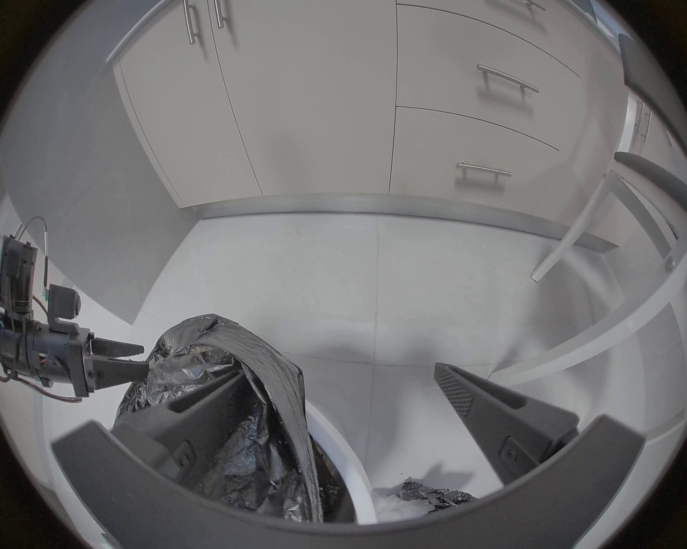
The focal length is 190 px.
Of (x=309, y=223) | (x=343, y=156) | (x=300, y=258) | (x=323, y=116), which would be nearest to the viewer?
(x=323, y=116)

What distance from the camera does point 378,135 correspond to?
354 mm

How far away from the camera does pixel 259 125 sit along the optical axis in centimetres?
34.7

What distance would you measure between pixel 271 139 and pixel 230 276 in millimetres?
387

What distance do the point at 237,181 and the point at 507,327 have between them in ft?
2.748

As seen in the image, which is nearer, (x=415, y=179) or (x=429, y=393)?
(x=429, y=393)

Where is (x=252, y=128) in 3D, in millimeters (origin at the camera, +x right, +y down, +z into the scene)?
(-225, -361, 354)

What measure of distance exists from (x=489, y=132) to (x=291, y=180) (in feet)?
1.695

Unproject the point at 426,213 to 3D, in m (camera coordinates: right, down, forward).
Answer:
(0.277, -0.207, 0.569)

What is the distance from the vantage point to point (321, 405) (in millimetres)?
297

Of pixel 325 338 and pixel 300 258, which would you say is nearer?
pixel 325 338

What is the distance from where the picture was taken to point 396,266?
0.469 m

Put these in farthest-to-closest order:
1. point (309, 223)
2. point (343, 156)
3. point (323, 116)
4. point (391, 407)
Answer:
point (309, 223), point (343, 156), point (323, 116), point (391, 407)

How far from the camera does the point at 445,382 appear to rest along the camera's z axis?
8.2 cm

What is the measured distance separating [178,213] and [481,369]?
3.571 ft

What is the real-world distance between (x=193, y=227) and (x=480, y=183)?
106.2 centimetres

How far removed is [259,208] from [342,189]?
0.347 meters

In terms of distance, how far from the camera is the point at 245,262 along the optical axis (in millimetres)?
514

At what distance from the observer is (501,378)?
0.250 metres

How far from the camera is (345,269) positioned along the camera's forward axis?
475mm

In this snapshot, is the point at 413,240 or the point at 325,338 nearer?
the point at 325,338

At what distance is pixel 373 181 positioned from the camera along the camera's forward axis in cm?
45.3

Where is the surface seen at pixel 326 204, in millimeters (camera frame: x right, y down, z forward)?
(-56, -238, 599)
